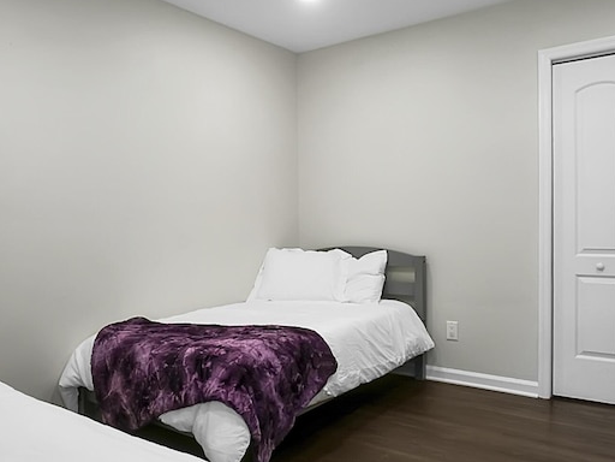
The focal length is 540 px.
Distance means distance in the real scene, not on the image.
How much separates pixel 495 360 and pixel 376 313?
967 mm

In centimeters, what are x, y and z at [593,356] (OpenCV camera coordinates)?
(180, 79, 348)

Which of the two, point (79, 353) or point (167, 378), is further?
point (79, 353)

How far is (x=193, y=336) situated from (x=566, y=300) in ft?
7.87

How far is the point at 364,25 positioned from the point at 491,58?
0.96 meters

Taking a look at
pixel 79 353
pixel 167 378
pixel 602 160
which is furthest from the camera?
pixel 602 160

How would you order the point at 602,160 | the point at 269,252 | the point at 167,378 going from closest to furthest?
1. the point at 167,378
2. the point at 602,160
3. the point at 269,252

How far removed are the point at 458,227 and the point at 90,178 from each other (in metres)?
2.50

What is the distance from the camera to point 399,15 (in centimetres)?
392

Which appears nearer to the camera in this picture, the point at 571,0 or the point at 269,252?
the point at 571,0

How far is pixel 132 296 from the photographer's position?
3346 millimetres

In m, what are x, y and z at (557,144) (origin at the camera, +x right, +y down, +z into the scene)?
(1.61, -0.55, 3.59)

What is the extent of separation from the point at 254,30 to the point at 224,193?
4.20ft

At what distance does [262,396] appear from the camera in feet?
7.63

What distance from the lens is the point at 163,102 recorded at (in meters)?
3.58

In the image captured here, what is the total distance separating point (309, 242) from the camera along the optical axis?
475 cm

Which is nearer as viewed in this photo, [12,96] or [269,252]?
[12,96]

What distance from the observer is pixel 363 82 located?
4.40m

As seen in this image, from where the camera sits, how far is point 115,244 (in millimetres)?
3251

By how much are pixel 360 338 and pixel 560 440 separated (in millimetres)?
1147

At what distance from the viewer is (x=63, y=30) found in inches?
117

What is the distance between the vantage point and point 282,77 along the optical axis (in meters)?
4.66

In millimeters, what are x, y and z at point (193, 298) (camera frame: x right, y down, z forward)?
(-801, 478, 3782)
